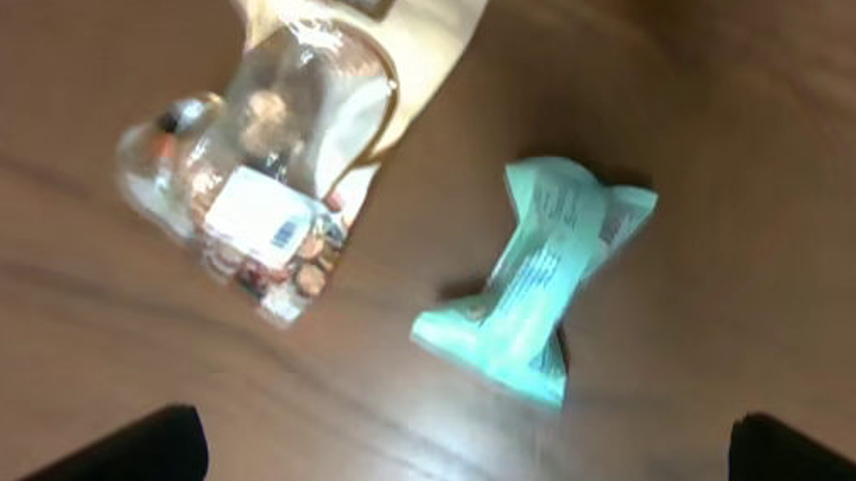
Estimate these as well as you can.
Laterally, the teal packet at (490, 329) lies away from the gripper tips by 13 millimeters to the right.
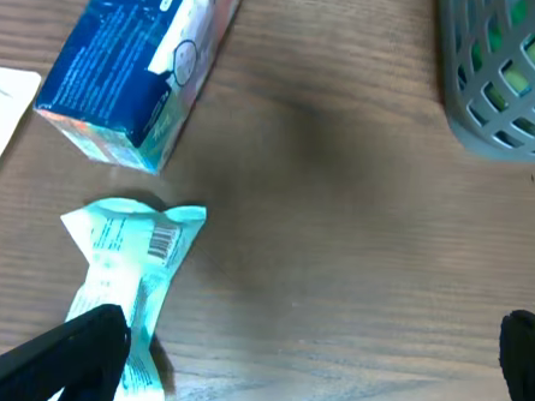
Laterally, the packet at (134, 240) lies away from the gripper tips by 99 millimeters to the left.
